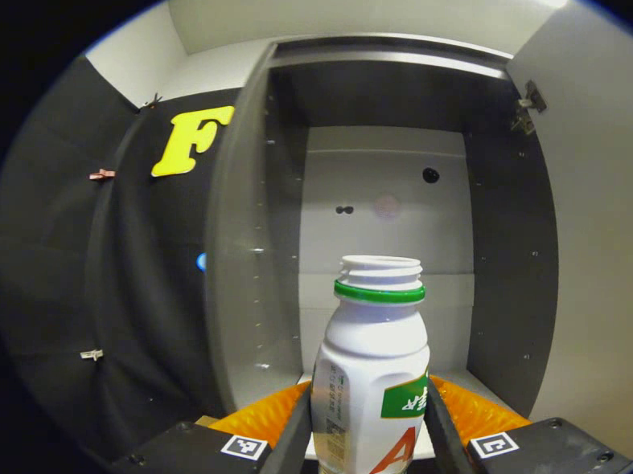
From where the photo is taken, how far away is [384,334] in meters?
0.089

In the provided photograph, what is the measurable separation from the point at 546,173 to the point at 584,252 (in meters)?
0.127

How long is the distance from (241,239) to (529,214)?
36.5 cm

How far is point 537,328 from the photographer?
0.689ft

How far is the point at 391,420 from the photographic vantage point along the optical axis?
79mm

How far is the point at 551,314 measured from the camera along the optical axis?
0.188 meters

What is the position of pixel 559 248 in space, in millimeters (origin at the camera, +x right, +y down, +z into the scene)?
(260, 7, 186)

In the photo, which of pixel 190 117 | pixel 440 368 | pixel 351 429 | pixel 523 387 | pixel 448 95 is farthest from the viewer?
pixel 190 117

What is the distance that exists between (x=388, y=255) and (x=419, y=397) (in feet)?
1.362

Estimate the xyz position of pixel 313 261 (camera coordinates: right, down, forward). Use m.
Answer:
(-0.007, 0.054, 0.504)

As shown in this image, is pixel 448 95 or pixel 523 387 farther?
pixel 448 95

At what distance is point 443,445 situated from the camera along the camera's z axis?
57 mm

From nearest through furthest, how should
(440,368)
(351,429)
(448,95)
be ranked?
(351,429)
(448,95)
(440,368)

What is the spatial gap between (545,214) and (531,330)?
175 millimetres

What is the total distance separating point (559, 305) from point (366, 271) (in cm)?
25.8

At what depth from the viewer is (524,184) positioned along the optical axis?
0.874 ft

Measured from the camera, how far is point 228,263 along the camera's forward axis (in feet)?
0.789

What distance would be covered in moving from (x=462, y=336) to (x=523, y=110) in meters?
0.486

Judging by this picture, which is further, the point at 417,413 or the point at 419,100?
the point at 419,100

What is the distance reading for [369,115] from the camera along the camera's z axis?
1.592ft

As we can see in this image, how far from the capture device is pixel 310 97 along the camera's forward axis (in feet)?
1.356

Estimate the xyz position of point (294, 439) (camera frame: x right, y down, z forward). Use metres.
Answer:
(-0.015, 0.093, 0.075)

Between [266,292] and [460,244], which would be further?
[460,244]
